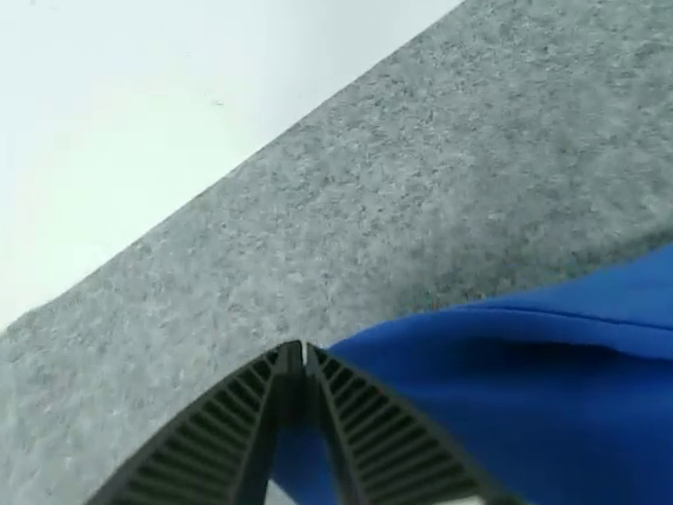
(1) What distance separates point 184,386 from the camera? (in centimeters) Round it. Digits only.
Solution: 25
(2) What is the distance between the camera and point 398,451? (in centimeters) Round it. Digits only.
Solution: 9
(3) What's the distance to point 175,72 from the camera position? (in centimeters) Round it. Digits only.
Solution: 26
